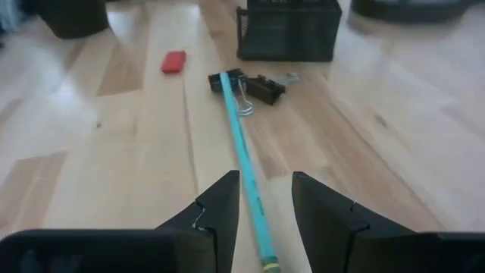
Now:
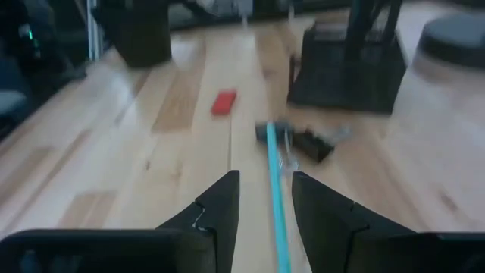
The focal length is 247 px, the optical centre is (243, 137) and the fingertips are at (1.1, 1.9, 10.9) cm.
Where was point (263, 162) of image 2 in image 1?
[220, 107]
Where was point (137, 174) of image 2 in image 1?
[87, 135]
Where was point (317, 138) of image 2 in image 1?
[269, 82]
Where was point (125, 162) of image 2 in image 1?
[71, 125]
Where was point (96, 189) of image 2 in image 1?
[41, 152]
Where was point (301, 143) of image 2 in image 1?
[254, 89]
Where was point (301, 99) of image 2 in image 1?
[250, 53]
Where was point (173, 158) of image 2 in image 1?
[128, 115]
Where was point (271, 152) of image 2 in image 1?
[228, 97]
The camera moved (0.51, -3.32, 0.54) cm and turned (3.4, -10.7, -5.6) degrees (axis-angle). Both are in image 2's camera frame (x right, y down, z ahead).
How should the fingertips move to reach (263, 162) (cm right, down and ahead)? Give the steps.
In image 1: (220, 107)
Lens distortion: small
With the camera's turn undone = (220, 107) rotated by (-3.4, 10.7, 5.6) degrees = (269, 122)
Disparity in y = 122 - 162 = -40 px
Pixels from centre = 122 - 137 = -15 px
Depth = (focal length × move down - pixels from centre × move ahead) / disparity = (247 × (-3.32) - (-15) × 0.54) / (-40) = (-820.04 - (-8.1)) / (-40) = -811.94 / (-40) = 20.3 cm
Right of the camera = (x - centre x) × depth / focal length = (263 - 243) × 20.3 / 247 = 1.6 cm
Down from the camera = (y - centre y) × depth / focal length = (162 - 137) × 20.3 / 247 = 2.1 cm
Offset = (right, down, depth) - fingertips = (1.6, 2.1, 20.3) - (1.1, 1.9, 10.9) = (0.5, 0.2, 9.4) cm
Would closing now pinch that exact spot? no
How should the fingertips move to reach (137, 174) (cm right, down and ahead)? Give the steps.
In image 1: (87, 135)
Lens distortion: small
With the camera's turn undone = (87, 135) rotated by (-3.4, 10.7, 5.6) degrees = (145, 137)
Disparity in y = 137 - 174 = -37 px
Pixels from centre = 137 - 137 = 0 px
Depth = (focal length × move down - pixels from centre × move ahead) / disparity = (247 × (-3.32) - 0 × 0.54) / (-37) = (-820.04 - 0) / (-37) = -820.04 / (-37) = 22.2 cm
Right of the camera = (x - centre x) × depth / focal length = (137 - 243) × 22.2 / 247 = -9.5 cm
Down from the camera = (y - centre y) × depth / focal length = (174 - 137) × 22.2 / 247 = 3.3 cm
Offset = (right, down, depth) - fingertips = (-9.5, 3.3, 22.2) - (1.1, 1.9, 10.9) = (-10.6, 1.4, 11.3) cm
Would closing now pinch that exact spot? no
